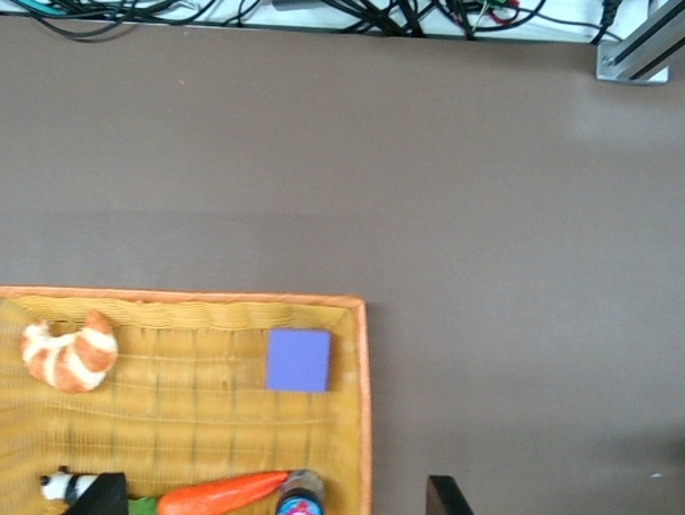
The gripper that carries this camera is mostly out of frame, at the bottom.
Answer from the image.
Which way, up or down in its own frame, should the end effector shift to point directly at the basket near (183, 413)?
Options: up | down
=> down
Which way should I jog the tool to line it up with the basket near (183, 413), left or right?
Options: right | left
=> left
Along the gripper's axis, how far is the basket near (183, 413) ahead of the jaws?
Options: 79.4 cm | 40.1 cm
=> 40.1 cm
